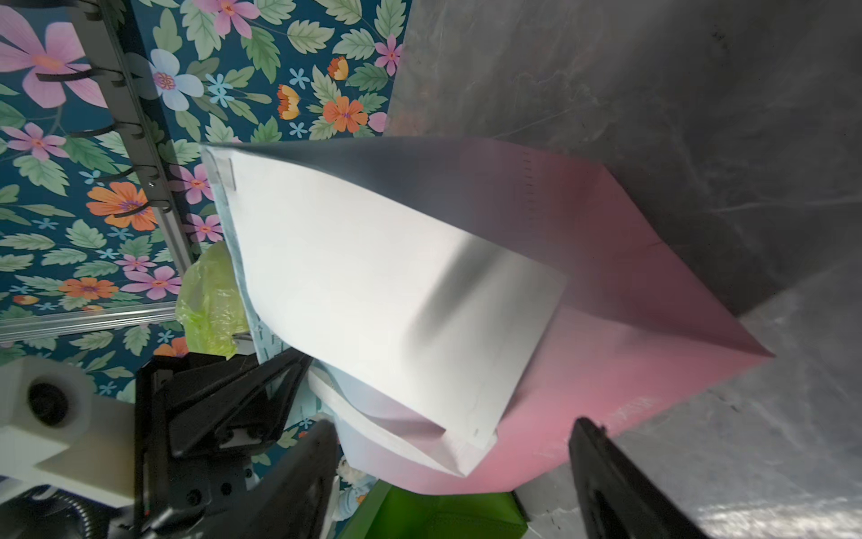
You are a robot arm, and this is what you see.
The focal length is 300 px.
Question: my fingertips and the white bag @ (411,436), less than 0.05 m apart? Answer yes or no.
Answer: no

